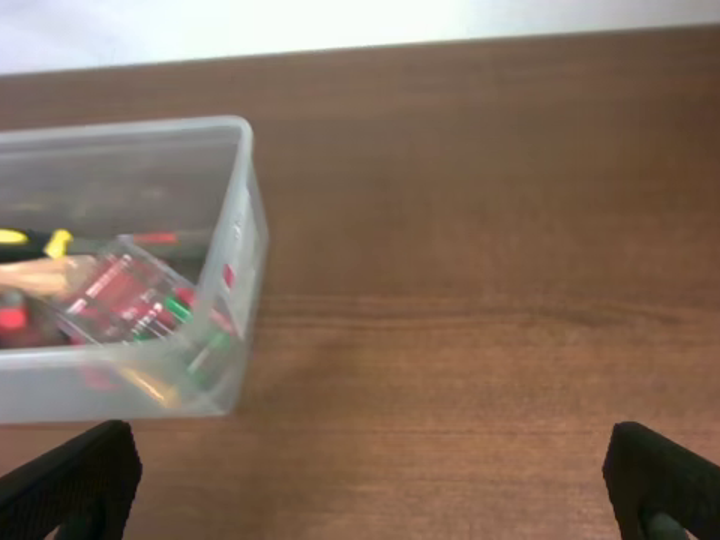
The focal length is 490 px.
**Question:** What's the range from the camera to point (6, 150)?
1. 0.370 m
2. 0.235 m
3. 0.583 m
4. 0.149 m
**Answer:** 1.

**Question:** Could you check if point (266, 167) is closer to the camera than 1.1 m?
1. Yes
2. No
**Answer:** 1.

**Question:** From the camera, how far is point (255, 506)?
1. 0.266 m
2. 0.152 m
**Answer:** 1.

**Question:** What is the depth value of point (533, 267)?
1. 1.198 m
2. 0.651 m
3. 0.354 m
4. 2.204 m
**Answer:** 3.

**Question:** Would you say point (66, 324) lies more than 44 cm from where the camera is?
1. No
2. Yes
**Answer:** 1.

